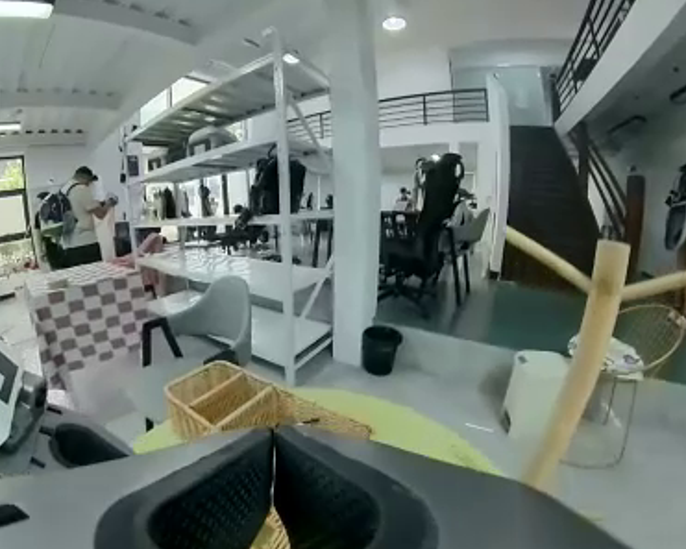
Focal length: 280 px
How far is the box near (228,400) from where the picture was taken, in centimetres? 40.6 centimetres
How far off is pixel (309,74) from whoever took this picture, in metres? 1.475 metres
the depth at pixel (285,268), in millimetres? 1455 millimetres
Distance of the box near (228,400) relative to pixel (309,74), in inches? 69.5 inches
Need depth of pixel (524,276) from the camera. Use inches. 118.3 inches
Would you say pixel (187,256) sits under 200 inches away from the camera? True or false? True
